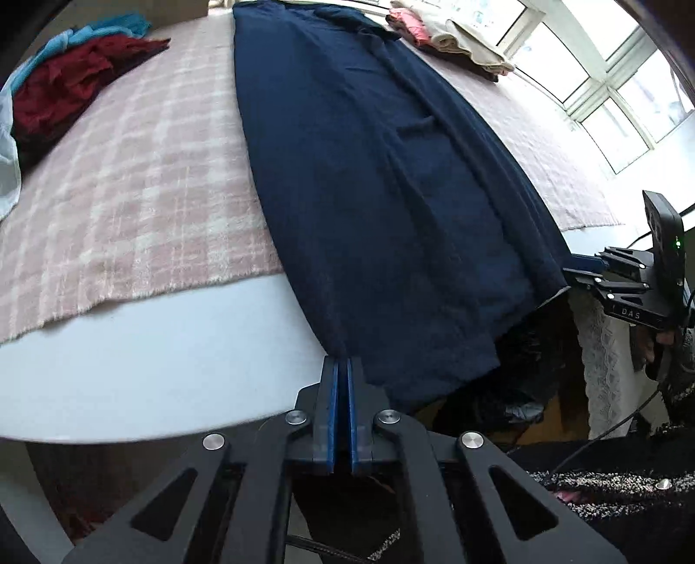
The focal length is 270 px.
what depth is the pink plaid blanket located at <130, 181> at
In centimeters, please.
approximately 12.7 cm
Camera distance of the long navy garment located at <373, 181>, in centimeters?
approximately 16.4 cm
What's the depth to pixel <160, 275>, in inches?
approximately 4.7 in
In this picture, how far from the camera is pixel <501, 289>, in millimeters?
approximately 166 mm
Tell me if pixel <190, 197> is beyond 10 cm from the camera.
yes
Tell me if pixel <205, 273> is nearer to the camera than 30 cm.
yes
